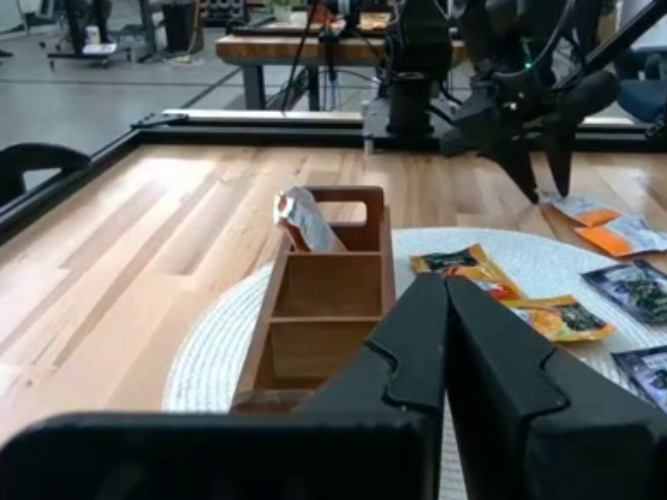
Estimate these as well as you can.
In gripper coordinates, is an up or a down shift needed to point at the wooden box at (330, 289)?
down
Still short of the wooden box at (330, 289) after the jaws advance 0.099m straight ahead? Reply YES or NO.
YES
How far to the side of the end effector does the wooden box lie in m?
0.059m to the left
